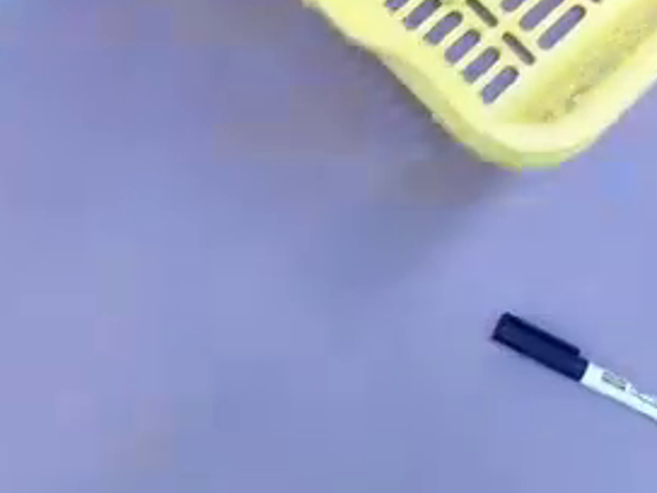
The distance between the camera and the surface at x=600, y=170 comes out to 44.8 centimetres.
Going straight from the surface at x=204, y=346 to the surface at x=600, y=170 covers 22.8 centimetres.
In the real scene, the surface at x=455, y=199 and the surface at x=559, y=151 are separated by 19.0 centimetres, point to point.
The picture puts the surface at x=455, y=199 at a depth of 45.1 centimetres.
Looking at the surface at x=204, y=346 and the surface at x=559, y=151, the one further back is the surface at x=204, y=346.
